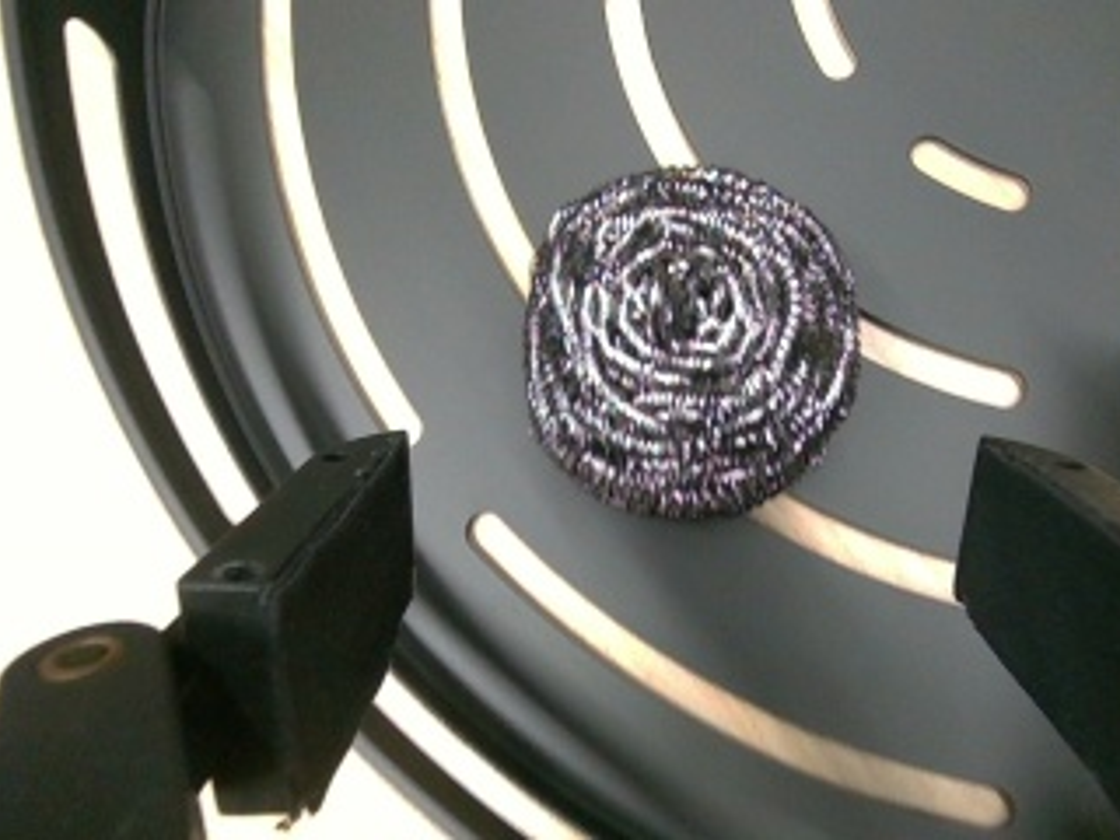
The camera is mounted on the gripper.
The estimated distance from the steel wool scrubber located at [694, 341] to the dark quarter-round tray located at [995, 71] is 10 cm.
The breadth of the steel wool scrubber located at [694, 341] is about 5 cm.
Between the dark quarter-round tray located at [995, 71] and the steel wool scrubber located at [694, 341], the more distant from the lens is the dark quarter-round tray.
